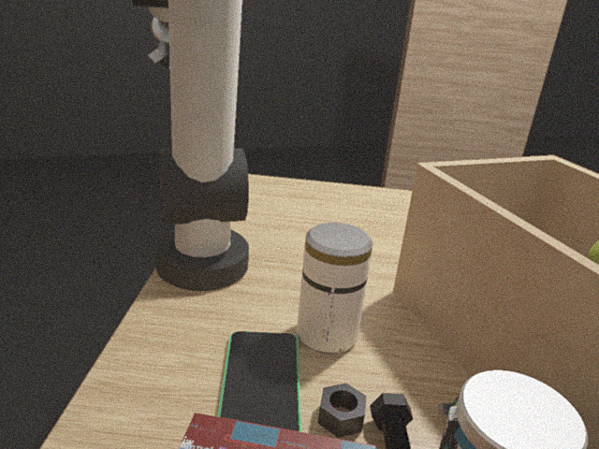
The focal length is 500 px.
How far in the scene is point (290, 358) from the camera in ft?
1.612

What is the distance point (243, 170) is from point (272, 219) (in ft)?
0.750

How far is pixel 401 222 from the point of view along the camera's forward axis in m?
0.817

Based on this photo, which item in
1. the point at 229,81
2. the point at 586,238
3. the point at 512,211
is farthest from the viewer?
the point at 512,211

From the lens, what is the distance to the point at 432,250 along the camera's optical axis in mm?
543

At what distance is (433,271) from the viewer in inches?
21.44

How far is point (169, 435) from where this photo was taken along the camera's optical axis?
0.410m

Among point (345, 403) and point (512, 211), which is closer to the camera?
point (345, 403)

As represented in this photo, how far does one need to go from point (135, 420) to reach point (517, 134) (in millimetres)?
1793

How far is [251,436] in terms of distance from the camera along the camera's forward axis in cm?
32.7

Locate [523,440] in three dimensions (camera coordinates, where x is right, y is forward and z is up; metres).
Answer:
(0.132, 0.295, -0.127)

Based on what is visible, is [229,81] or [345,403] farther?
[229,81]

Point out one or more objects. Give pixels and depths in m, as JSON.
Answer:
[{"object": "nut", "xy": [342, 419], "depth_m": 0.413}, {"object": "can", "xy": [333, 286], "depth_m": 0.475}, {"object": "phone", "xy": [262, 380], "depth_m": 0.462}]

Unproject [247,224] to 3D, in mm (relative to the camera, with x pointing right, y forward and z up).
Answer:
(-79, 767, 1)

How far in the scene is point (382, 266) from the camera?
68.4cm

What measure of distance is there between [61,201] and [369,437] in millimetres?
2251

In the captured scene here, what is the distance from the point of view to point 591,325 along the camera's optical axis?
0.369 m

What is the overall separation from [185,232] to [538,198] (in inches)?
17.30
